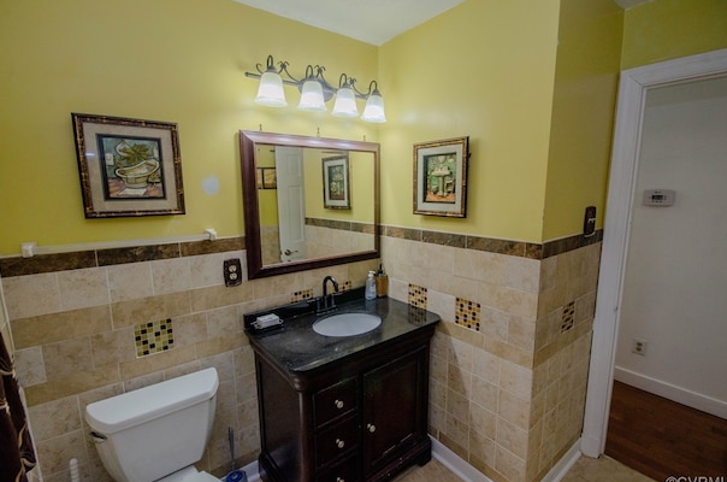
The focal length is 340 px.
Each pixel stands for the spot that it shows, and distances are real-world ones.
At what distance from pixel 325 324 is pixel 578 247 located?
1.37 meters

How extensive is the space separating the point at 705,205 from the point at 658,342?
1.06 meters

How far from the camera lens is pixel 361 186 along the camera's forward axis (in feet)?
7.04

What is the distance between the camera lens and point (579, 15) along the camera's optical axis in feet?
4.79

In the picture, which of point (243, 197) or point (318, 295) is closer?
point (243, 197)

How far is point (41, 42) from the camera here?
121cm

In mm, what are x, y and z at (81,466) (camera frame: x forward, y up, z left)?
(1398, -952, 1192)

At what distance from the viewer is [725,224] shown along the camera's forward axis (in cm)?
229

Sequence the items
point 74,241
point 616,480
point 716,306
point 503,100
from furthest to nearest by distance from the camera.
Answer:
point 716,306 > point 616,480 > point 503,100 > point 74,241

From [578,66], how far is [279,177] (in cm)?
148

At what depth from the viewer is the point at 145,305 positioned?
1.47 metres

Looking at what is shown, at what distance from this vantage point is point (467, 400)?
1.84m

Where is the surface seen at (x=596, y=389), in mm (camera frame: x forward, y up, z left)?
(1995, -864, -1349)

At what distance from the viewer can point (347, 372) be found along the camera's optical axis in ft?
5.07

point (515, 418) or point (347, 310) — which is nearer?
point (515, 418)

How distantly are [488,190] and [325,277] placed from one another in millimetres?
1012

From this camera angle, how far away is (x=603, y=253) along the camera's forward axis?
1.90 metres

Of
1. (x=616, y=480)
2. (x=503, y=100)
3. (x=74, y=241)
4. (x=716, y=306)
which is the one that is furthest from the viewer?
(x=716, y=306)

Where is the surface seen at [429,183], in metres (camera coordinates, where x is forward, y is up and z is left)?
(1.88, 0.32, -0.36)

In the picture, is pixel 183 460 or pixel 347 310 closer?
pixel 183 460

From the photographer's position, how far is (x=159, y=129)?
1437 mm

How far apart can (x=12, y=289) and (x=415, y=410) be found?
1903mm

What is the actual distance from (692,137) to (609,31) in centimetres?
133
